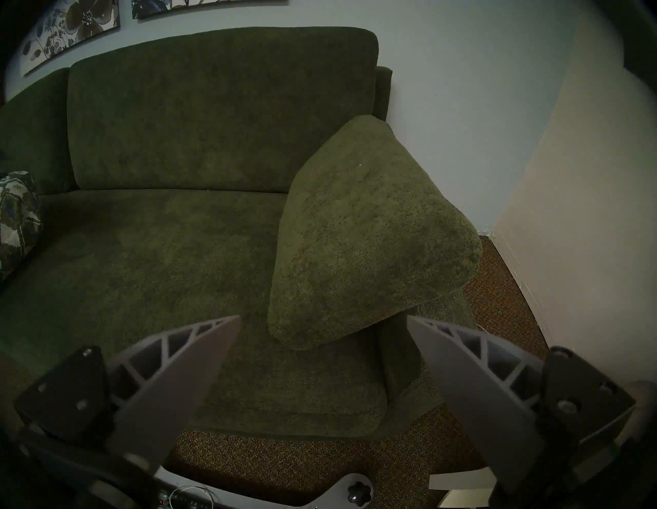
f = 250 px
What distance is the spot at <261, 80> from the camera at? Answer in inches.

23.1 in, roughly.

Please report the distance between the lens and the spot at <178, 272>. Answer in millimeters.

Approximately 480 mm.

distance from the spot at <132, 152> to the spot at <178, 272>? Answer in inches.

Around 18.5 in, point to point.

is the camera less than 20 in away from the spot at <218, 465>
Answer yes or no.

no

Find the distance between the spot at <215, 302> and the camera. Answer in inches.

Roughly 17.2 in.

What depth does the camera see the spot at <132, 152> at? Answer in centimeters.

I'd say 65.4 cm.

